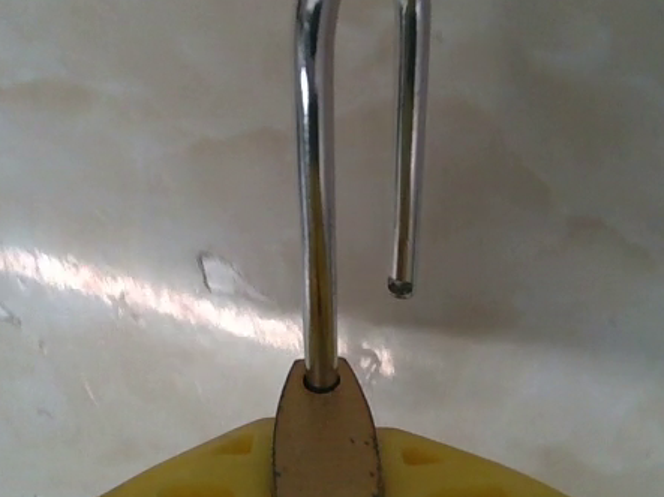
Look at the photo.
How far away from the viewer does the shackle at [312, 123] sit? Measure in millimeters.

83

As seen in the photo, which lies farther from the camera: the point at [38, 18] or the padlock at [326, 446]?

point at [38, 18]

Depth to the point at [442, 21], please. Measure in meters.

0.097

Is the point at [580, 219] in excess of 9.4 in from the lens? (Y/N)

N

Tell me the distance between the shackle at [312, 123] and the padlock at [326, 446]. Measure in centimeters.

4.4

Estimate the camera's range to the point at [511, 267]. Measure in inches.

4.4

